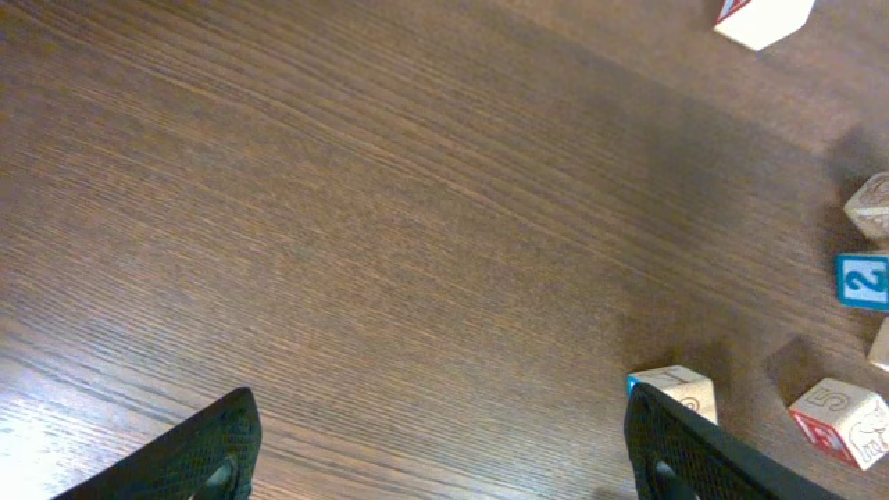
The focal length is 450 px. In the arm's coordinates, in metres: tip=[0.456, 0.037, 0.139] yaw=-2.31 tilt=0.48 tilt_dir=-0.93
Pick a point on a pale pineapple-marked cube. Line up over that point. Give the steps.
Pale pineapple-marked cube: at (866, 207)
Going straight down, the gripper lands at: (416, 318)
Offset right in the image ≈ 0.253 m
Offset up in the image ≈ 0.063 m
Image right, in the arm's axes = (cos(yaw), sin(yaw)) = (cos(-2.31), sin(-2.31)) = (-0.674, -0.739)
Image up, in the arm's axes = (-sin(yaw), cos(yaw)) = (0.739, -0.674)
Move = offset right · image right + offset up · image up = 0.253 · (-0.674, -0.739) + 0.063 · (0.739, -0.674) = (-0.124, -0.229) m
New position = tip + move = (0.456, 0.037) + (-0.124, -0.229) = (0.332, -0.192) m
Distance to move = √((-0.124)² + (-0.229)²) = 0.260 m
Lined up to begin with (within 0.02 m)? 0.260 ≥ 0.02, so no
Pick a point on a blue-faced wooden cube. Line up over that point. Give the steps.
Blue-faced wooden cube: at (863, 268)
Going straight down, the gripper lands at: (416, 318)
Offset right in the image ≈ 0.248 m
Offset up in the image ≈ 0.027 m
Image right, in the arm's axes = (cos(yaw), sin(yaw)) = (cos(-2.31), sin(-2.31)) = (-0.674, -0.739)
Image up, in the arm's axes = (-sin(yaw), cos(yaw)) = (0.739, -0.674)
Move = offset right · image right + offset up · image up = 0.248 · (-0.674, -0.739) + 0.027 · (0.739, -0.674) = (-0.147, -0.201) m
New position = tip + move = (0.456, 0.037) + (-0.147, -0.201) = (0.309, -0.164) m
Distance to move = √((-0.147)² + (-0.201)²) = 0.249 m
Lined up to begin with (within 0.02 m)? 0.249 ≥ 0.02, so no
